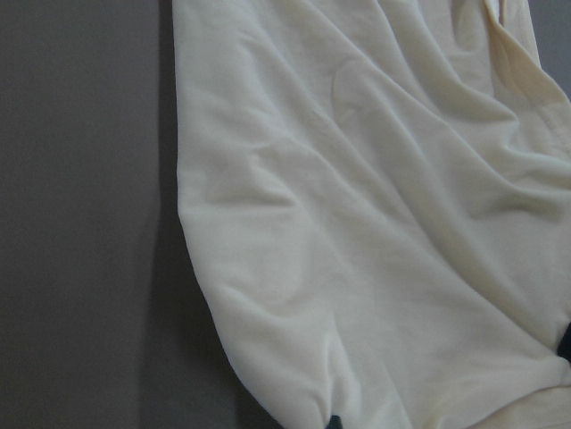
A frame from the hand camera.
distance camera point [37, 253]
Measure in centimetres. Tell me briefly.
Its depth is about 18.5 centimetres.
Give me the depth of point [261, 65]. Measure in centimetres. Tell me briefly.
The camera is 23.2 centimetres from point [261, 65].
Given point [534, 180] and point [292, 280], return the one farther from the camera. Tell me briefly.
Point [534, 180] is further.
